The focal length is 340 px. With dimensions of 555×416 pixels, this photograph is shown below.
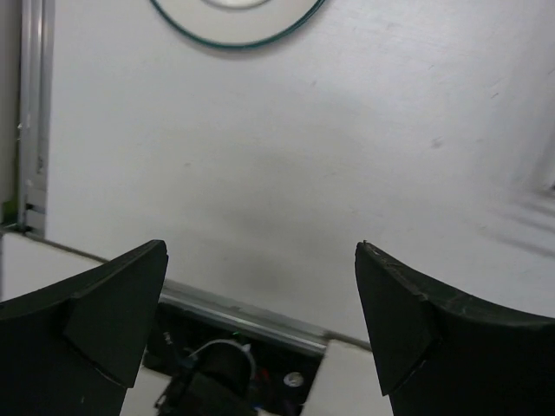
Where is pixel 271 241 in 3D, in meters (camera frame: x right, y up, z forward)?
(0.001, -0.031, 0.349)

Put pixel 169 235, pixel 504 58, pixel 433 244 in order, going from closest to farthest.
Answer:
pixel 504 58, pixel 433 244, pixel 169 235

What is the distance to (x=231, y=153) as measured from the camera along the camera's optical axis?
330 mm

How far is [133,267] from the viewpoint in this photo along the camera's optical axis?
117mm

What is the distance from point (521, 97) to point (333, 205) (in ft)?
0.583

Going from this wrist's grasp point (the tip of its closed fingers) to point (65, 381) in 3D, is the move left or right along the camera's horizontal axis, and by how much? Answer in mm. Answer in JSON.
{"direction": "left", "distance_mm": 43}

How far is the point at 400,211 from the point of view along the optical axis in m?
0.319

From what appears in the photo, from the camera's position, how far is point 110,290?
101 mm

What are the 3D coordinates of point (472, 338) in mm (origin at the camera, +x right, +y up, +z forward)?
(36, -23, 61)

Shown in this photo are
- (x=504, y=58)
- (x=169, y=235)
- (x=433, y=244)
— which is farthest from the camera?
(x=169, y=235)

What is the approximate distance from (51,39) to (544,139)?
1.508 feet

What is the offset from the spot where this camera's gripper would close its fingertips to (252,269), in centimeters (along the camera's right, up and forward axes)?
(-1.4, -4.5, 21.2)

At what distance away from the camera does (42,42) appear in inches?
13.39

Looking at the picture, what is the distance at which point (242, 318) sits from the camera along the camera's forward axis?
0.381 m

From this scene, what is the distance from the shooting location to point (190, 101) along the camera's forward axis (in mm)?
322

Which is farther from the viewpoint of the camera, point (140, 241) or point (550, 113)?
point (140, 241)

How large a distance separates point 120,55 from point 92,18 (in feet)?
0.135

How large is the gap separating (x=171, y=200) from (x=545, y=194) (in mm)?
349

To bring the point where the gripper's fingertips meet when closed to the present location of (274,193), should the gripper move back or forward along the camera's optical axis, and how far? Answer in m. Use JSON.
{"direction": "forward", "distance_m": 0.185}

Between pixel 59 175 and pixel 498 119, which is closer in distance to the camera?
pixel 498 119

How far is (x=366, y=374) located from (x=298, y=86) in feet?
1.012

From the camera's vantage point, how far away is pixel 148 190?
0.356 meters

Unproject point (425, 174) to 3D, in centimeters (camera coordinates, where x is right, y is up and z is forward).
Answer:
(13.9, 3.3, 30.5)

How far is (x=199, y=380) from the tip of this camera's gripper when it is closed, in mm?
184

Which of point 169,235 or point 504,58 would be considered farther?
point 169,235

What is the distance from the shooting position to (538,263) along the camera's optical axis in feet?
1.019

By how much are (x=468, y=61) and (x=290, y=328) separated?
0.306 m
